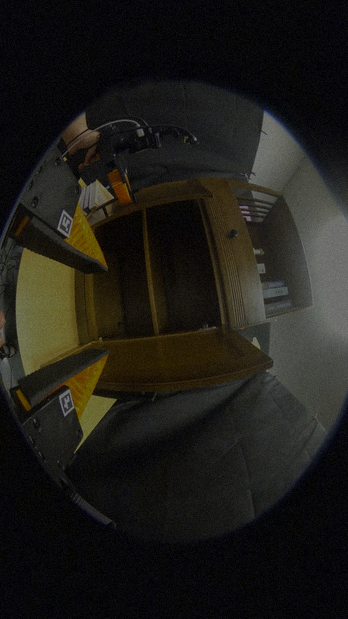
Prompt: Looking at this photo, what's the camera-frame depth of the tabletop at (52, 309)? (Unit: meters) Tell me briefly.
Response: Close to 0.415 metres.

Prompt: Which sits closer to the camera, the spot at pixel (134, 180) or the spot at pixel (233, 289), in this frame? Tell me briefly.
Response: That would be the spot at pixel (233, 289).

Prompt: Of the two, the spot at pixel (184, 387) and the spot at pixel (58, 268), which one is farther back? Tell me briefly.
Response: The spot at pixel (58, 268) is the more distant one.

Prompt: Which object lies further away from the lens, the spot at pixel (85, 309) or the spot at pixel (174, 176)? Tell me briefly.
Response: The farther one is the spot at pixel (174, 176).

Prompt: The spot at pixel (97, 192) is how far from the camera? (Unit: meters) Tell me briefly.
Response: It's 0.526 metres away.

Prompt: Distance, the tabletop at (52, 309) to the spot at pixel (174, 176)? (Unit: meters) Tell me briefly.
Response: roughly 1.442 metres

